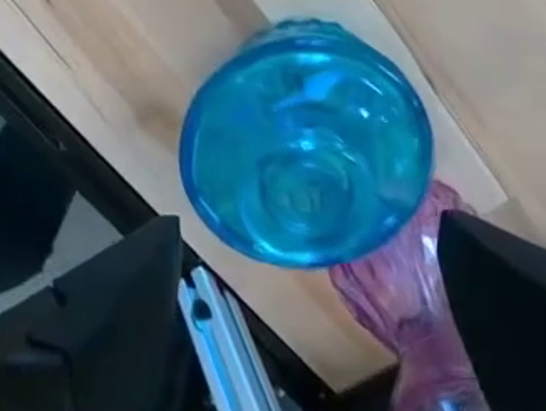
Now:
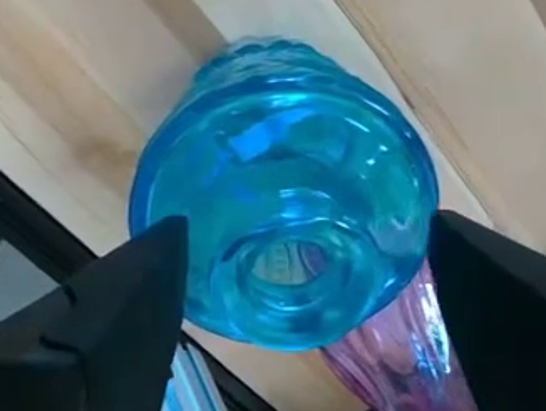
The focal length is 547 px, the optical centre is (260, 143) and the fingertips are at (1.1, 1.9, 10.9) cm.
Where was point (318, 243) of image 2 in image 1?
[329, 173]
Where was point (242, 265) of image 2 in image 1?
[265, 186]
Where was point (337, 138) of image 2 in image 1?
[352, 95]
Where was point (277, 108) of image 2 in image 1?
[302, 65]
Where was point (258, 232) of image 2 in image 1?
[279, 157]
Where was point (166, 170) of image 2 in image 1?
[208, 117]
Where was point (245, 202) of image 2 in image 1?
[271, 137]
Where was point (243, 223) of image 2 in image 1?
[267, 151]
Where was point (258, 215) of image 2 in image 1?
[280, 146]
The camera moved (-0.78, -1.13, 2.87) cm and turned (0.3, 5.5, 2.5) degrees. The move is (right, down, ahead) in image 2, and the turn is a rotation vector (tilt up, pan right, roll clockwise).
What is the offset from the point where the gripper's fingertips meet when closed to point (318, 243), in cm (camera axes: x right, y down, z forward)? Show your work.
In image 1: (329, 173)
Lens distortion: small
With the camera's turn undone = (329, 173) rotated by (-0.3, -5.5, -2.5) degrees = (277, 174)
Disparity in y = 174 − 243 = -69 px
Pixels from centre = 174 − 143 = 31 px
Depth = (focal length × move down − pixels from centre × move ahead) / disparity = (547 × (-1.13) − 31 × 2.87) / (-69) = (-618.11 − 88.97) / (-69) = -707.08 / (-69) = 10.2 cm
Right of the camera = (x − centre x) × depth / focal length = (318 − 260) × 10.2 / 547 = 1.1 cm
Down from the camera = (y − centre y) × depth / focal length = (243 − 143) × 10.2 / 547 = 1.9 cm
Offset = (right, down, depth) − fingertips = (1.1, 1.9, 10.2) − (1.1, 1.9, 10.9) = (0.0, 0.0, -0.7) cm
Is that point where the fingertips would close? yes
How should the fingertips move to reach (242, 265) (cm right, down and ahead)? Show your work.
In image 1: (265, 186)
Lens distortion: small
With the camera's turn undone = (265, 186) rotated by (-0.3, -5.5, -2.5) degrees = (214, 190)
Disparity in y = 190 − 265 = -75 px
Pixels from centre = 190 − 143 = 47 px
Depth = (focal length × move down − pixels from centre × move ahead) / disparity = (547 × (-1.13) − 47 × 2.87) / (-75) = (-618.11 − 134.89) / (-75) = -753 / (-75) = 10.0 cm
Right of the camera = (x − centre x) × depth / focal length = (242 − 260) × 10.0 / 547 = -0.3 cm
Down from the camera = (y − centre y) × depth / focal length = (265 − 143) × 10.0 / 547 = 2.2 cm
Offset = (right, down, depth) − fingertips = (-0.3, 2.2, 10.0) − (1.1, 1.9, 10.9) = (-1.4, 0.3, -0.9) cm
Is that point where the fingertips would close? yes
